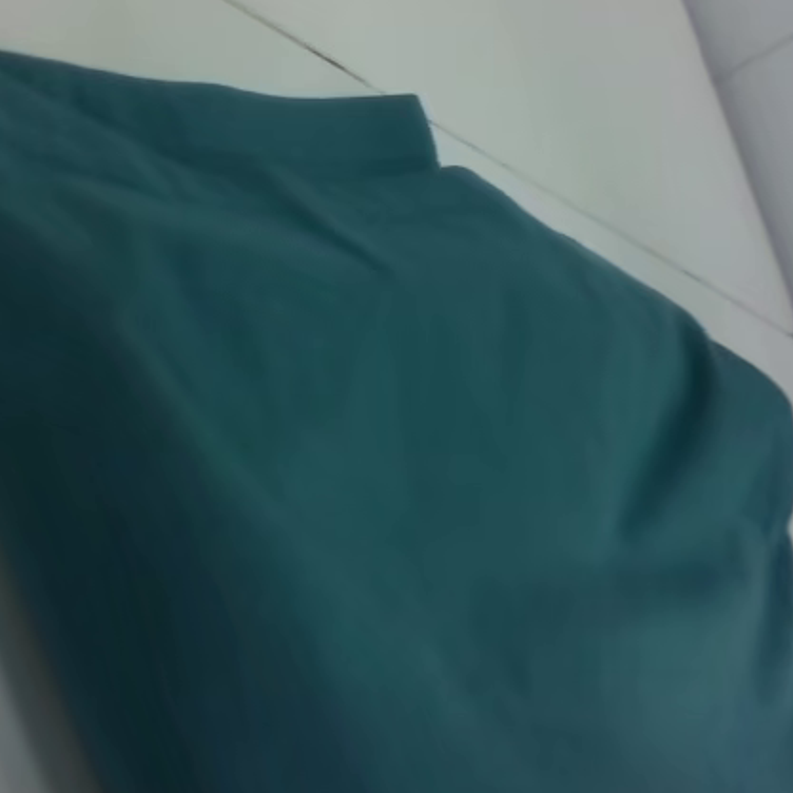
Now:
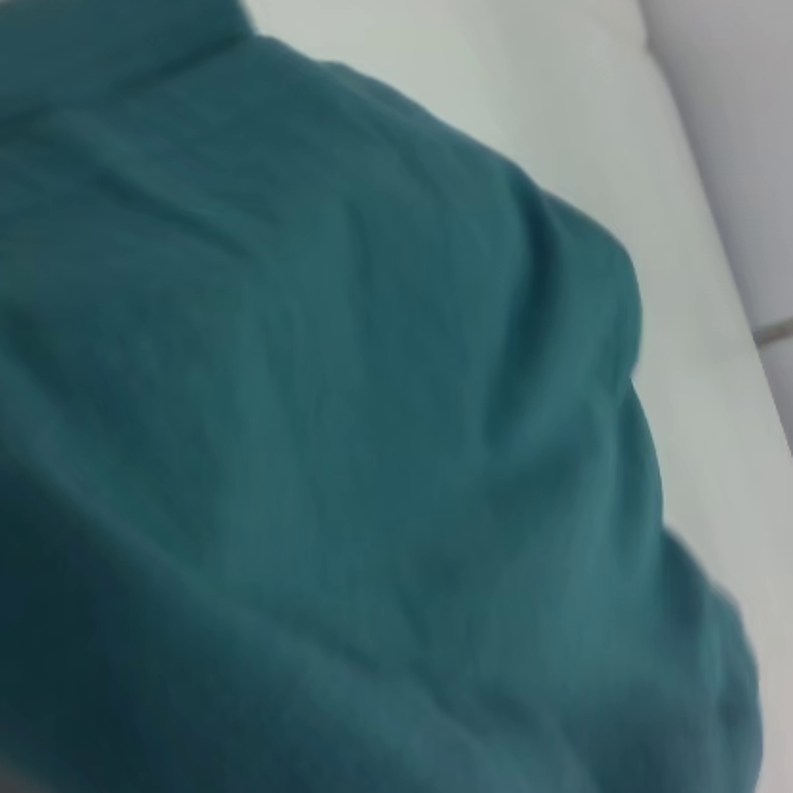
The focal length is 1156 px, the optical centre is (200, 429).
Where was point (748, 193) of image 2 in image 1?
out of view
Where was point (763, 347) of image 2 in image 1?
out of view
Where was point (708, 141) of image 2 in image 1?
out of view
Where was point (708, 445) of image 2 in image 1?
out of view
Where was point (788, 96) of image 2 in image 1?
out of view
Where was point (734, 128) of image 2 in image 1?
out of view
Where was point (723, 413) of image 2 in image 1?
out of view
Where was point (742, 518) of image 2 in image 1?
out of view
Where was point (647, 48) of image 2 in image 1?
out of view
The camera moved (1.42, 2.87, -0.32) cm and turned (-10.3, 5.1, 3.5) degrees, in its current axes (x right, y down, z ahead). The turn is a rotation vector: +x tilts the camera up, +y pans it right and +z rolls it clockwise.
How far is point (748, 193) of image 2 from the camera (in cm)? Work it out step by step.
In image 1: out of view, so can't triangulate
Depth ≈ 68.4 cm
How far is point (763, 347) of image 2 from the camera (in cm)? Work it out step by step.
In image 1: out of view, so can't triangulate
Depth ≈ 68.1 cm
